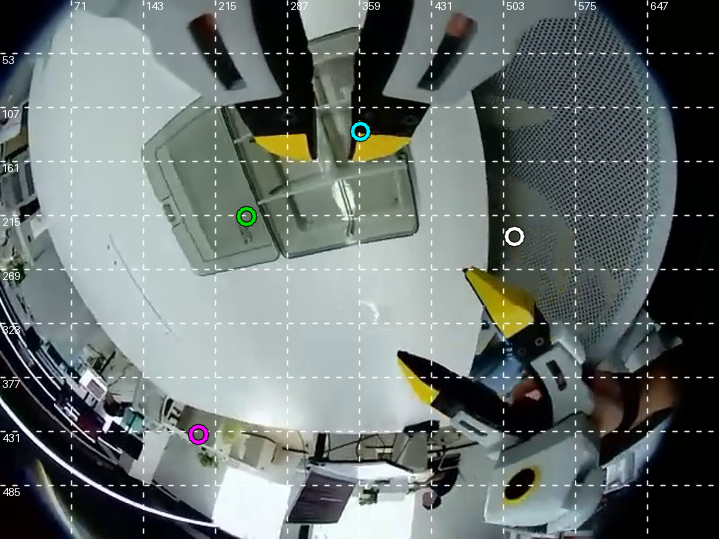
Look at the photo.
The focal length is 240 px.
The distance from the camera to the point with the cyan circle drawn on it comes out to 8 centimetres.
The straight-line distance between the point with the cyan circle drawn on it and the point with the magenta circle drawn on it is 452 centimetres.
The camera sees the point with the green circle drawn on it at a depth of 20 centimetres.
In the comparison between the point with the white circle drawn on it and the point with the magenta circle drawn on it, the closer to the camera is the point with the white circle drawn on it.
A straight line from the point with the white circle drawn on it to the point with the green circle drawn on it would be 27 centimetres long.
